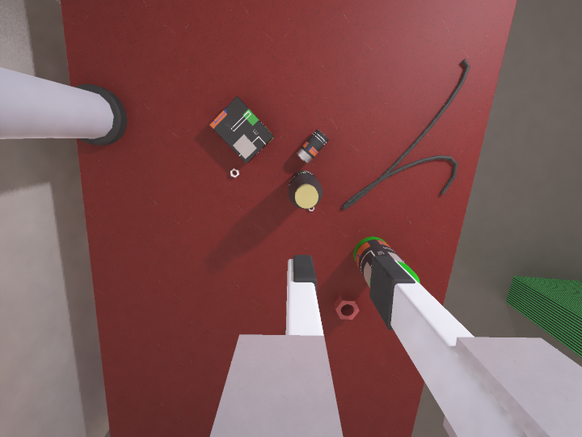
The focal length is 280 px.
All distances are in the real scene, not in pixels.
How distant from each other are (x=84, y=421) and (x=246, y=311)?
1.856 feet

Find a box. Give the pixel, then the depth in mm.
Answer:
(242, 129), 428 mm

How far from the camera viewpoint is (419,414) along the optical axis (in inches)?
65.91

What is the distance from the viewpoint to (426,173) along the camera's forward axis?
1.537ft

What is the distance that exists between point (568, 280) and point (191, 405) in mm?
1853

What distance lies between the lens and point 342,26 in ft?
1.360

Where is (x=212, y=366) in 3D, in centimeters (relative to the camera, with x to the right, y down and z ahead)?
(-16.1, 30.4, 57.0)

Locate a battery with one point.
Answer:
[312, 146]

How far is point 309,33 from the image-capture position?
1.369ft

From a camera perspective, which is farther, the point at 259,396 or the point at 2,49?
the point at 2,49

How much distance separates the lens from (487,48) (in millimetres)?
420

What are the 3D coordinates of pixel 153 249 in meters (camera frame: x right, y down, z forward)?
(-0.252, 0.057, 0.506)

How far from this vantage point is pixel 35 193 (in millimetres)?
515

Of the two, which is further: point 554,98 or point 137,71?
point 554,98

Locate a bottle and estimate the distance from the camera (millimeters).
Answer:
(305,189), 354 millimeters

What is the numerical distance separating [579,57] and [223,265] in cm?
170.2

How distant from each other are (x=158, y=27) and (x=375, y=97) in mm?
348

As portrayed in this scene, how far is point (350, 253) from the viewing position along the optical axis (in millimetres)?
506

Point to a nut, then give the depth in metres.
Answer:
(233,175), 0.467 metres

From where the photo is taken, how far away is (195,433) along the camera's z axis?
2.020 ft

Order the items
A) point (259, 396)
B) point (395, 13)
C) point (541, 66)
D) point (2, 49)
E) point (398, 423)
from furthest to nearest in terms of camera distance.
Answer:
point (541, 66) → point (398, 423) → point (2, 49) → point (395, 13) → point (259, 396)
